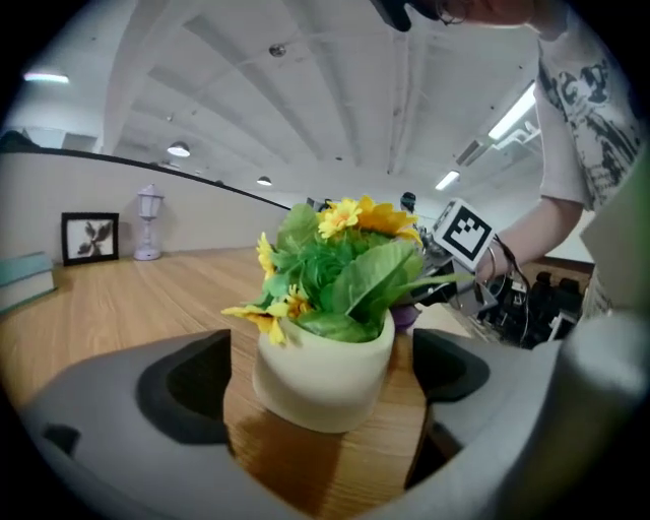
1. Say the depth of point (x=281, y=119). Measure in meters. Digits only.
3.02
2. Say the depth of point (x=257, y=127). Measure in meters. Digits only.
3.29
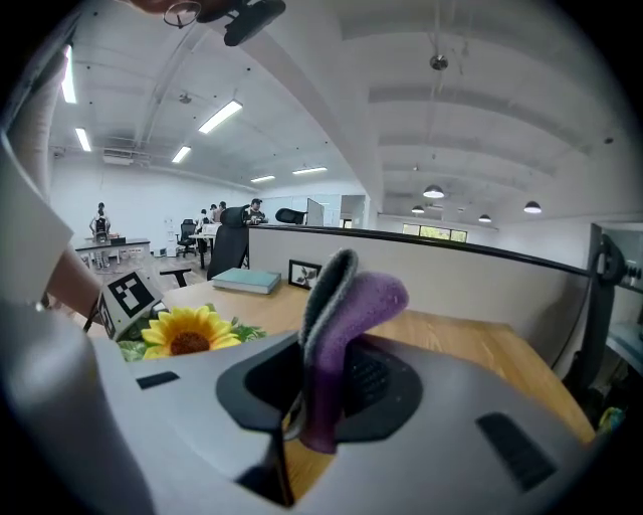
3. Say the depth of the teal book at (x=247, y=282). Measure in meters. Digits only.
0.54
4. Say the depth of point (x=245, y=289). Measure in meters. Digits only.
0.53
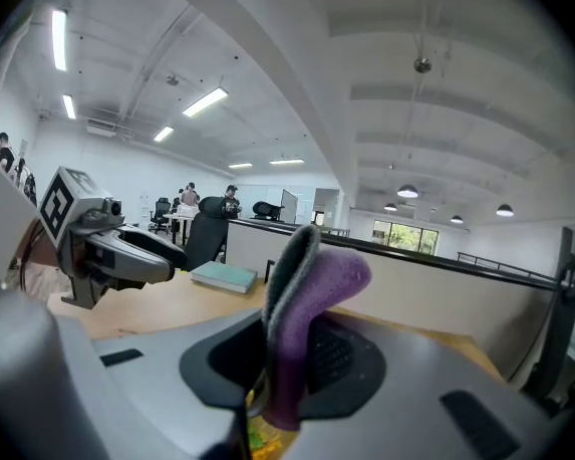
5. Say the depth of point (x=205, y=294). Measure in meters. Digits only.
0.47
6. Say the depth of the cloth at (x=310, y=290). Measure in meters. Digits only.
0.07
